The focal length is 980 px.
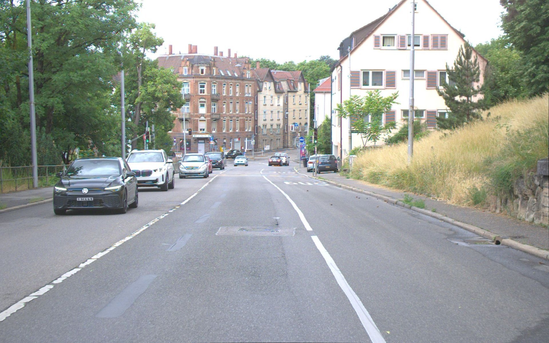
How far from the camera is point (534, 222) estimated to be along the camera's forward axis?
1989cm

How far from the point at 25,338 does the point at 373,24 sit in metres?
68.7

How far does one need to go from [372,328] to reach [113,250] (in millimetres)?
7361

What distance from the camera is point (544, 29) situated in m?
63.2

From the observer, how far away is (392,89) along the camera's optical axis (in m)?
73.0

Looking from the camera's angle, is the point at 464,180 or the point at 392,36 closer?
the point at 464,180

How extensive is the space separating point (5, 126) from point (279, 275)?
93.5 ft

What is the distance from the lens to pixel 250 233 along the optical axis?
18.1 meters

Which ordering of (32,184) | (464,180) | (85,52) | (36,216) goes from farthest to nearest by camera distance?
(85,52), (32,184), (464,180), (36,216)

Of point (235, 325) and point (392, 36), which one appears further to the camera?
point (392, 36)

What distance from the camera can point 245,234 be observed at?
702 inches

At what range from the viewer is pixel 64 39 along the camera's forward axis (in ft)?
173

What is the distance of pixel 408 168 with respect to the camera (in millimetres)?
36984

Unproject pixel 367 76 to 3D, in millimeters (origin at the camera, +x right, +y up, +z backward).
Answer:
(7071, 6771, -72954)

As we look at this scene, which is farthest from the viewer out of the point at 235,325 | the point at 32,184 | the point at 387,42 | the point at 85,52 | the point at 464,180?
the point at 387,42

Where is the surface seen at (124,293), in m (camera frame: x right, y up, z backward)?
(-1.60, -1.34, -10.54)

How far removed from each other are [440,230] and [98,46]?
3932 cm

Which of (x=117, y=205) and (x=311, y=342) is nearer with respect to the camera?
(x=311, y=342)

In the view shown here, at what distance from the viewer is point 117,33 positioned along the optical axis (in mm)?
52191

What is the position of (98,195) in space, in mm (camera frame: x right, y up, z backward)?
(-4356, -679, -24512)

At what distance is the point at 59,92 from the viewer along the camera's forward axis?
5113 cm

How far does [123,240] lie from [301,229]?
12.6 ft

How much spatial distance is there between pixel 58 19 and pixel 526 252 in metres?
37.2
